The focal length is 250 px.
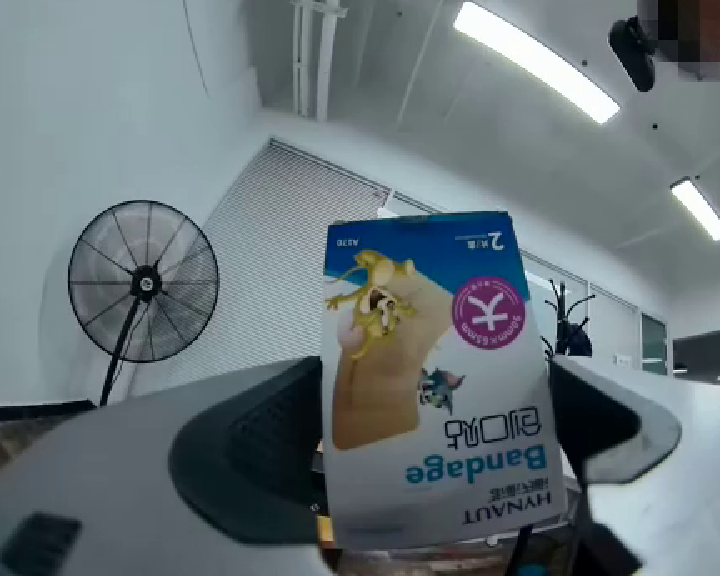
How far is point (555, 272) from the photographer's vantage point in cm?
191.9

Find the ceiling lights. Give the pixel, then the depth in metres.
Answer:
[537,62], 0.836 metres

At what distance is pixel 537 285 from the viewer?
1.867 metres

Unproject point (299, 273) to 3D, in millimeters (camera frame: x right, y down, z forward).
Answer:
(-402, -88, 1713)

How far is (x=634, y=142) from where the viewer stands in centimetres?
123.5

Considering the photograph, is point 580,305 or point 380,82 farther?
point 380,82

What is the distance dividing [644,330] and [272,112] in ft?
15.648

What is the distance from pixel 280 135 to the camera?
1.901 metres

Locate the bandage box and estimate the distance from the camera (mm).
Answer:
[434, 382], 108 mm

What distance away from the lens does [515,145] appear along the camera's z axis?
2.027 metres

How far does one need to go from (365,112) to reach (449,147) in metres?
0.890

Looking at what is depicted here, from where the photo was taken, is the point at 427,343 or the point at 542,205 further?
the point at 542,205

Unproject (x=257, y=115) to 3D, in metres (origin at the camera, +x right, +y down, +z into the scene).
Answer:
(-0.985, -1.435, 1.912)

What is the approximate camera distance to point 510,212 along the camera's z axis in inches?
78.77

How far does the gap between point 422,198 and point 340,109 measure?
1193mm

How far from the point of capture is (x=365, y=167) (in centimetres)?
192.2

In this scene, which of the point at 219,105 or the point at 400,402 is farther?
the point at 219,105

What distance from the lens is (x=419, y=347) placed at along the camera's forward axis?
112 millimetres

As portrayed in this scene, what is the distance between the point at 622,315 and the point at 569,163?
1909 millimetres
